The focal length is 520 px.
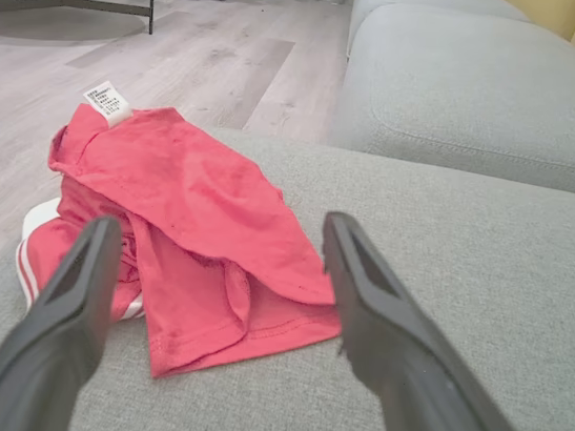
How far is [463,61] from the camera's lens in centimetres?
96.1

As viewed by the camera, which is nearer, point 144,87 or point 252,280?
point 252,280

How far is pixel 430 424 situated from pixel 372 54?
1.096m

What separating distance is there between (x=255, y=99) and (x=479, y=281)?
146.6 centimetres

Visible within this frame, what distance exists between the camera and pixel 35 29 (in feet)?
6.782

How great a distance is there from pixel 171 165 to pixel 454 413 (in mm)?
314

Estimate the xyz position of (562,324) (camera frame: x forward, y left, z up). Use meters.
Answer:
(0.339, -0.167, -0.066)

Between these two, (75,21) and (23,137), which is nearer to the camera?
(23,137)

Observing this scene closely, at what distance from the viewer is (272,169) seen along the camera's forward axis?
0.475 metres

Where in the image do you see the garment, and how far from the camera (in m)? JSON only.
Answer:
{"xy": [186, 235], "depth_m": 0.310}

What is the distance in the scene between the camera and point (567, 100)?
0.837 m

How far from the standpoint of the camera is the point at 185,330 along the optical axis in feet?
0.923

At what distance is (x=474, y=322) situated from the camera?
0.330 m

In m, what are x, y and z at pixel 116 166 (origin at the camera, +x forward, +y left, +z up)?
(0.316, 0.109, 0.031)

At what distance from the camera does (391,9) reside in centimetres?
150.6

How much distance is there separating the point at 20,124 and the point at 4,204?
40.6 cm

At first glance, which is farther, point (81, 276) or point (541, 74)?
point (541, 74)

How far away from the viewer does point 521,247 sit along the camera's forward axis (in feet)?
1.342
